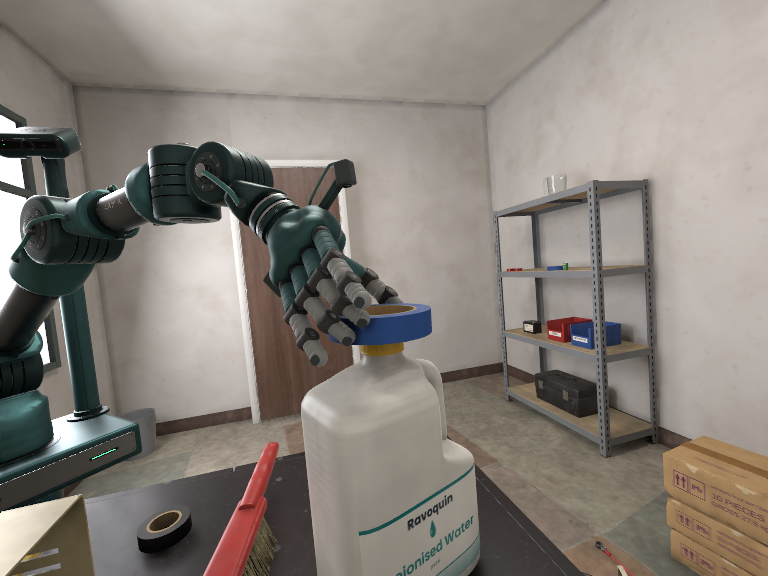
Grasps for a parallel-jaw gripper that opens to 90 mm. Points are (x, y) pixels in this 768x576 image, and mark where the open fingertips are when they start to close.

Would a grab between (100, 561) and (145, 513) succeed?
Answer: No

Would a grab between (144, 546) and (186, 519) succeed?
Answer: No

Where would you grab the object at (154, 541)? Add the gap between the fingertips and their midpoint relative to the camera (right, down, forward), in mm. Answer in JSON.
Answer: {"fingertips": [[128, 548], [200, 516]], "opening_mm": 83, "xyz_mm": [-298, 333, 464]}

